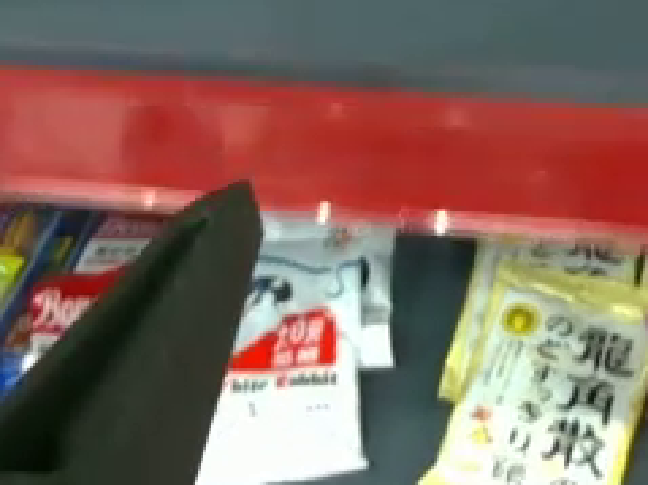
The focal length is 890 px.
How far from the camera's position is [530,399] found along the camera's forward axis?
0.60 meters

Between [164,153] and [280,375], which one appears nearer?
[164,153]

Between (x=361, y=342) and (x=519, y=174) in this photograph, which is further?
(x=361, y=342)

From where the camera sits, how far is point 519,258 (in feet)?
2.19

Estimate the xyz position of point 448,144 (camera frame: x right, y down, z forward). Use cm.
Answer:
(3.5, -2.7, 25.1)

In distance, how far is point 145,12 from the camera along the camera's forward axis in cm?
29.3

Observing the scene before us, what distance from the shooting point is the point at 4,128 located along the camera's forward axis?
301mm

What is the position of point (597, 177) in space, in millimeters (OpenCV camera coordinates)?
(76, -18, 240)

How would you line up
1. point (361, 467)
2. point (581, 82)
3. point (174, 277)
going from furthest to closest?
point (361, 467) → point (581, 82) → point (174, 277)

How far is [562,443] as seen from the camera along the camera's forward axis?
0.58 m

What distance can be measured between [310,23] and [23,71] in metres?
0.09

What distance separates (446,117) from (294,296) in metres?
0.43

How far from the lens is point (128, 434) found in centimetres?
9.4

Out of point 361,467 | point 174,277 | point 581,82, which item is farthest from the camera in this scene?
point 361,467

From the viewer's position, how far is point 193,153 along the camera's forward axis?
11.06 inches

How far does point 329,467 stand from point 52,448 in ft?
1.81

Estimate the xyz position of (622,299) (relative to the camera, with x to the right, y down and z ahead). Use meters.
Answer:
(0.216, 0.042, 0.626)

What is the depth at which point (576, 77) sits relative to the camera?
23.6 centimetres

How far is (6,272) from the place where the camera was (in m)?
0.77

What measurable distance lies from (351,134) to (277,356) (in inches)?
16.09

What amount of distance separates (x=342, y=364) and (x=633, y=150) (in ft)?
1.40

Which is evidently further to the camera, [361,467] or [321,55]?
[361,467]

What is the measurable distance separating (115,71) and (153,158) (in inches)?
1.07
